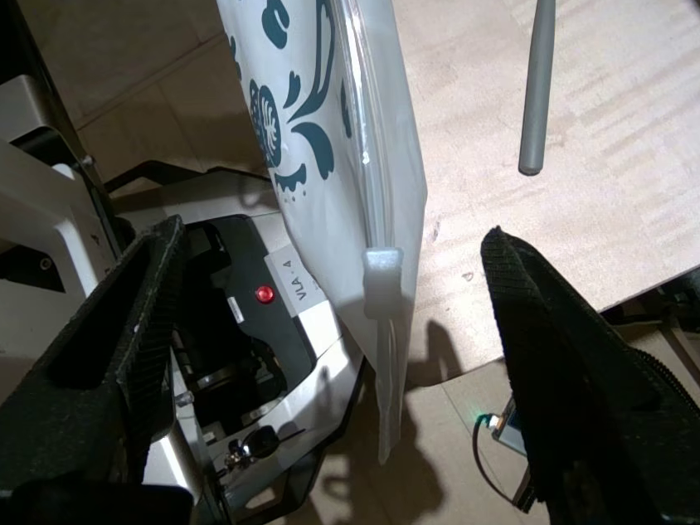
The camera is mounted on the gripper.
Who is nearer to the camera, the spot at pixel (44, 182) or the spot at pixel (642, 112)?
The spot at pixel (642, 112)
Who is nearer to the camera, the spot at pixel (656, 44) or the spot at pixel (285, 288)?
The spot at pixel (656, 44)
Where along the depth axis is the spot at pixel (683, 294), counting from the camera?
About 30.4 centimetres
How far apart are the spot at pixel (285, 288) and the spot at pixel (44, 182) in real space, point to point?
About 48.2 centimetres
